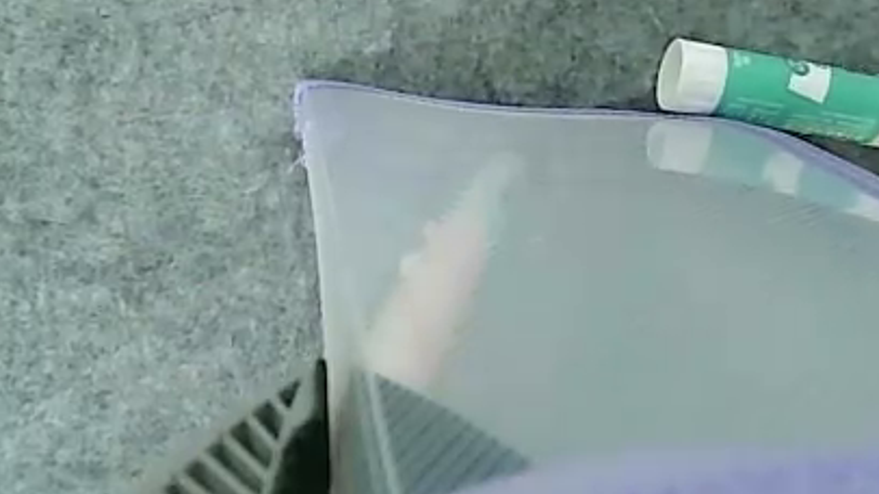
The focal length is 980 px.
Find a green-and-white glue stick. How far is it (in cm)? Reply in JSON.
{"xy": [791, 94], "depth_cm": 26.7}
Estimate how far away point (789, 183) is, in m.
0.263
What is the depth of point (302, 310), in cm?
27.1
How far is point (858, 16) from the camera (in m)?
0.286
